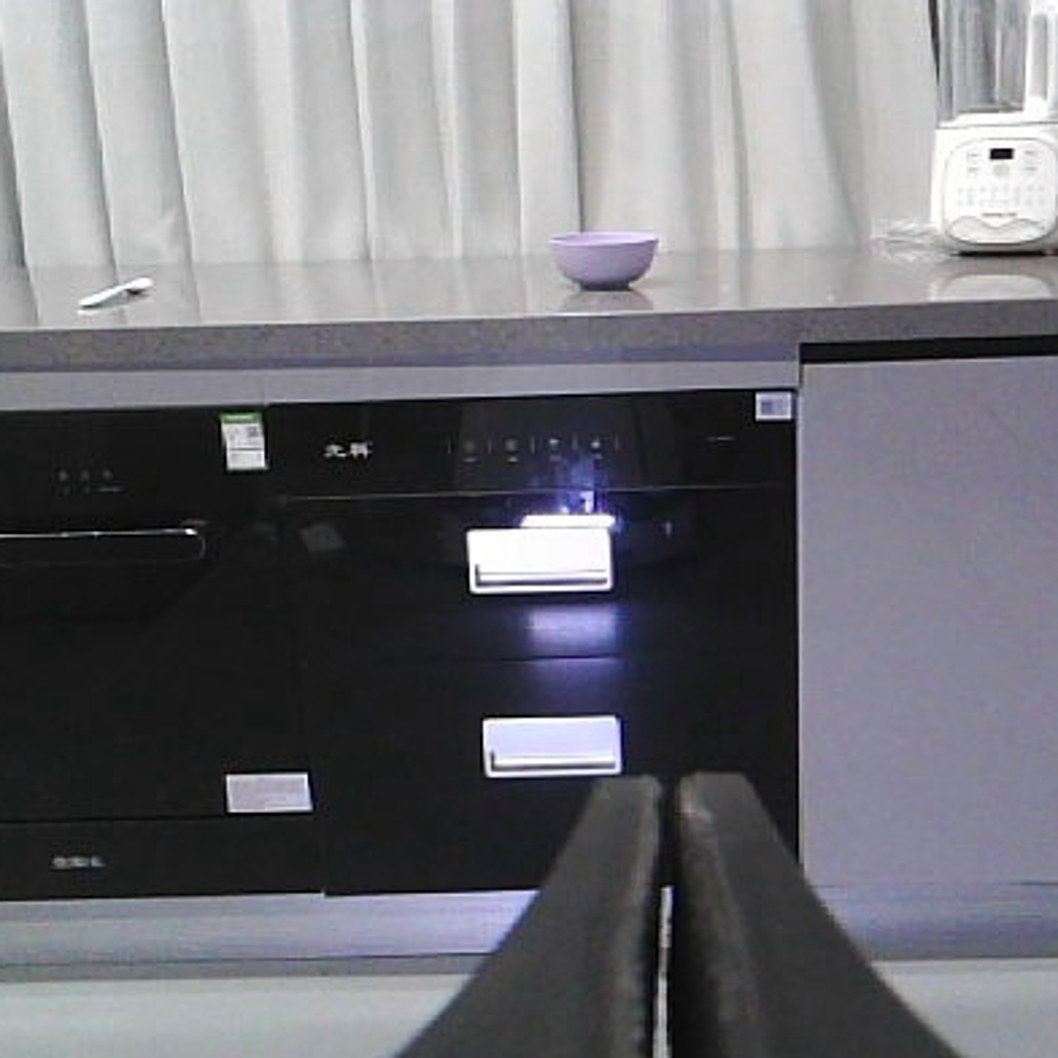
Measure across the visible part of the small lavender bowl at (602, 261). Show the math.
Real size ≈ 11.1 cm
Edge pixels: (557, 261), (651, 261)
Size in pixels = 651 − 557 = 94 px
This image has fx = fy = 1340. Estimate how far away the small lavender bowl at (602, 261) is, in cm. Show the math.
Depth = focal length × real size ÷ size in pixels = 1340 × 11.1 ÷ 94 = 158.2 cm
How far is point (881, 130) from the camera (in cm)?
197.5
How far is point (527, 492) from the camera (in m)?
1.49
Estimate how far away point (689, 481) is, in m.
1.49
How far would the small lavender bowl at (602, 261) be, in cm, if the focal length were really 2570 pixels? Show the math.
Depth = focal length × real size ÷ size in pixels = 2570 × 11.1 ÷ 94 = 303.5 cm
